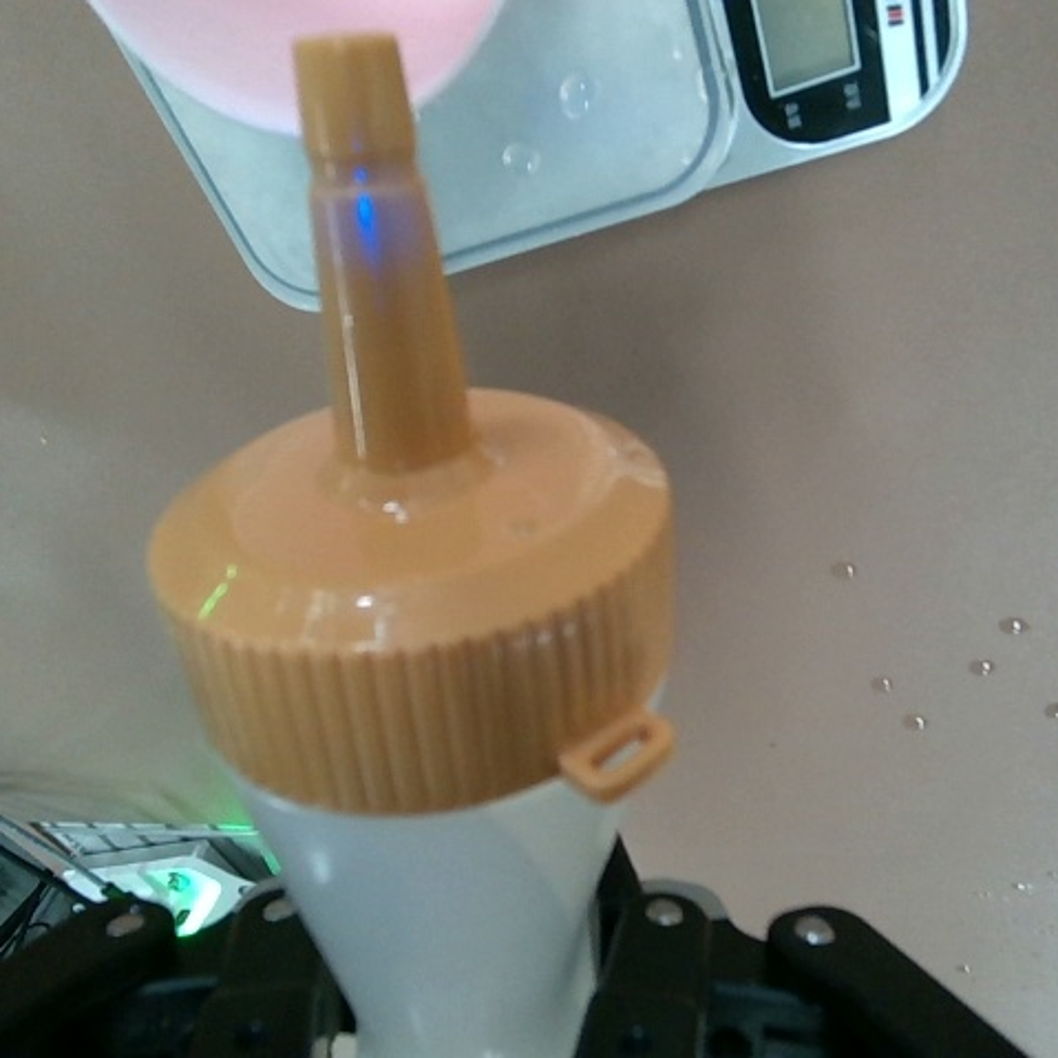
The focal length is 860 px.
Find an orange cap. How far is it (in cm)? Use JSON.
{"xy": [411, 588], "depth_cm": 7.1}
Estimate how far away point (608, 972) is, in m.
0.10
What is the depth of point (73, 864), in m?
0.65
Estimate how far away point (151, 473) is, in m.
0.38
